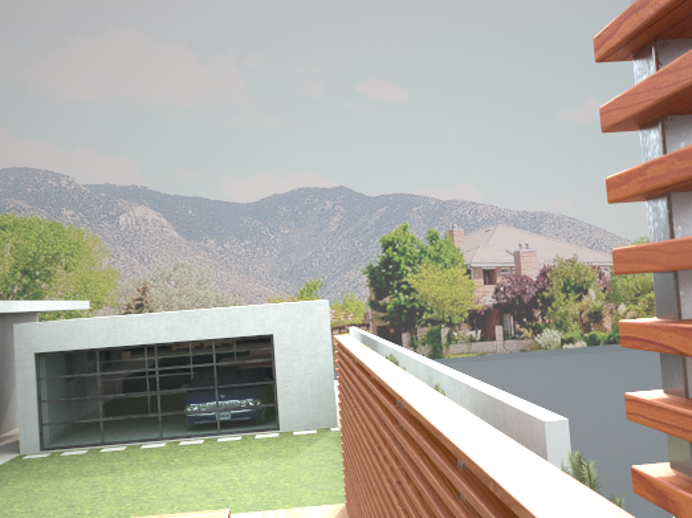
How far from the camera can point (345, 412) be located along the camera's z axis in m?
10.4

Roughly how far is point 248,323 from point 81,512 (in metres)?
9.30

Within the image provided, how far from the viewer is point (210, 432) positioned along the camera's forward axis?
85.3 ft

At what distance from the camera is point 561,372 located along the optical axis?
41.9 meters

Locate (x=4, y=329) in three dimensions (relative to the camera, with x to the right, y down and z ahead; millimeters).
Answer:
(-8877, 1815, 31211)

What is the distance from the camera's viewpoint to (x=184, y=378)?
26011 mm

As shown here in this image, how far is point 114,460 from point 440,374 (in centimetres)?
1029

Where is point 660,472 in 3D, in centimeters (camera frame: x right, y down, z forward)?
(36, 24, 131)

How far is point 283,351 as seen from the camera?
85.2 feet

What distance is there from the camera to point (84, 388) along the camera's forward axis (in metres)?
25.9

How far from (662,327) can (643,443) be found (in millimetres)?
22667

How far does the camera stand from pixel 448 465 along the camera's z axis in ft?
10.6

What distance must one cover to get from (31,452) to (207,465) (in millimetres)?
6259

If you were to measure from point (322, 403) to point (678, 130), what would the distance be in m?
24.9

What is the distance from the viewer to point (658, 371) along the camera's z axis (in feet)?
128

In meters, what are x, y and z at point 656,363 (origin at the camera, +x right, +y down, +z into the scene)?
(11.40, 3.84, 42.58)

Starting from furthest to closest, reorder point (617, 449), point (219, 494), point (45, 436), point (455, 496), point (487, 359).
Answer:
point (487, 359)
point (45, 436)
point (617, 449)
point (219, 494)
point (455, 496)

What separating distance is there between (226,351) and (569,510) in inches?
956

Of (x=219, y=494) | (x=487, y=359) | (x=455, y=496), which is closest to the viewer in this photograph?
(x=455, y=496)

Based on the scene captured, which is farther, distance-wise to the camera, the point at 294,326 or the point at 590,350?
the point at 590,350

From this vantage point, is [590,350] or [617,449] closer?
[617,449]

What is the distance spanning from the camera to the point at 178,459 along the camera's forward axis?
22487mm
